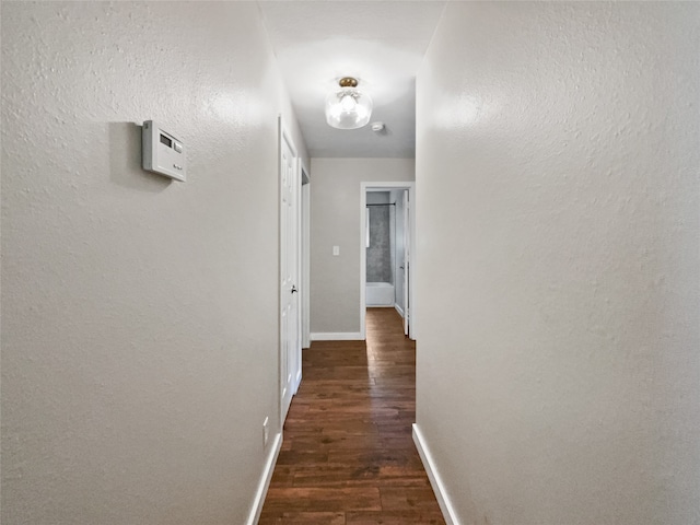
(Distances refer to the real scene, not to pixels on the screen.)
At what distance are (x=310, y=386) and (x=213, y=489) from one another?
1907mm

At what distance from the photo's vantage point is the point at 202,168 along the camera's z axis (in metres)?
0.96

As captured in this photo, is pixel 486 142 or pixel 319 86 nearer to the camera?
pixel 486 142

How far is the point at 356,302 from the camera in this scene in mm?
4246

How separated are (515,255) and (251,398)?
116cm

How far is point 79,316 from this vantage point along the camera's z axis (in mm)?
515

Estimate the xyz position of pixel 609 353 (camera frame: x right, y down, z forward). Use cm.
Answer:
(47, 16, 61)

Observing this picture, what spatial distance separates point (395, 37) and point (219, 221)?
1.33m

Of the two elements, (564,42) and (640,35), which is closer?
(640,35)

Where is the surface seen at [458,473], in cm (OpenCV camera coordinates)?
(44, 84, 136)

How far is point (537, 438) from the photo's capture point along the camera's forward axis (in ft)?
2.73

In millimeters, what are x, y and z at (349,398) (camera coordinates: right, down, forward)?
(-4, 1071, 2680)

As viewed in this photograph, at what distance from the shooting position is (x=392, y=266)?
7.04m

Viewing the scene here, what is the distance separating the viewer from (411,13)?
152 cm

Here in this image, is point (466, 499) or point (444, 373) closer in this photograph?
point (466, 499)

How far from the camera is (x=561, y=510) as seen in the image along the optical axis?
2.46ft

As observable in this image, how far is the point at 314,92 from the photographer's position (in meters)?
2.33

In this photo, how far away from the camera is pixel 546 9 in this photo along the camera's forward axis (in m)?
0.79

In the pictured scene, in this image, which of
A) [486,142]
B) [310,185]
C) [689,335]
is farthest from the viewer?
[310,185]

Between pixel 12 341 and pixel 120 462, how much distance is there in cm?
32

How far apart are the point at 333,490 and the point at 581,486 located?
132 cm

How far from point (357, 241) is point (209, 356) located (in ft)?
10.8

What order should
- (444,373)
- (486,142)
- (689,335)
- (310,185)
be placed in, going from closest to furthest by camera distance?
1. (689,335)
2. (486,142)
3. (444,373)
4. (310,185)
